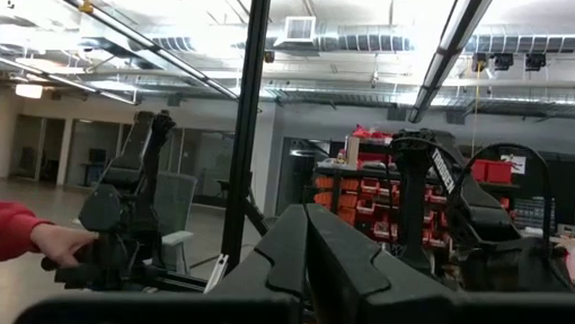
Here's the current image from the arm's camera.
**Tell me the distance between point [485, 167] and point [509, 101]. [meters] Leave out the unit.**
3.24

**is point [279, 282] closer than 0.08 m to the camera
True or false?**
True

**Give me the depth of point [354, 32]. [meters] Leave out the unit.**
3.70

